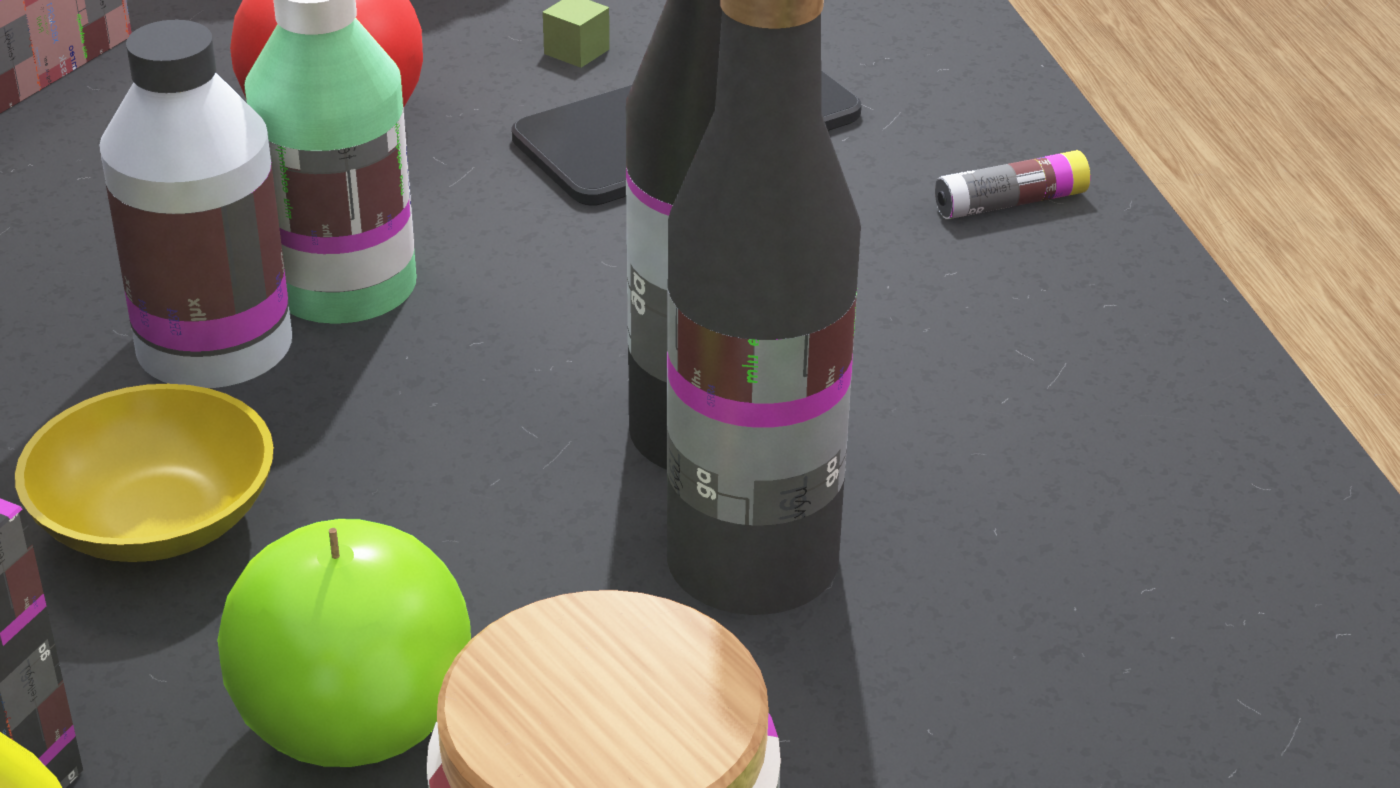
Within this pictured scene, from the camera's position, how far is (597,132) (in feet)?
3.254

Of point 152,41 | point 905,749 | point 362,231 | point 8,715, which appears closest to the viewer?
point 8,715

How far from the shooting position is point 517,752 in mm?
541

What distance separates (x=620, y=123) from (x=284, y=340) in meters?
0.205

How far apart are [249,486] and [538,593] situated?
112 millimetres

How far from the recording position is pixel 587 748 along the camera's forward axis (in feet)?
1.780

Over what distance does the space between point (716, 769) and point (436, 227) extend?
1.485ft

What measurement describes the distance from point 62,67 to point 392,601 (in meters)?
0.473

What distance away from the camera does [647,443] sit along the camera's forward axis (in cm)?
82.1

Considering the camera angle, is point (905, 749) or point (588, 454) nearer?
point (905, 749)

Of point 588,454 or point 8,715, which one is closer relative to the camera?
point 8,715

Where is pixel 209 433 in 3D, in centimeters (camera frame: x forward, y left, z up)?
(81.4, 17.7, -1.4)

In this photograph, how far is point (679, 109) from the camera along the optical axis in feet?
2.399

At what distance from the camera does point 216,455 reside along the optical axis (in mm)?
811

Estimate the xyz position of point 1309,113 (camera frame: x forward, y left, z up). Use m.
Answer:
(2.462, -0.666, 0.307)

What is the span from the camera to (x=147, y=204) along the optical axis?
0.807 metres

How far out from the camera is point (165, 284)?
32.57 inches
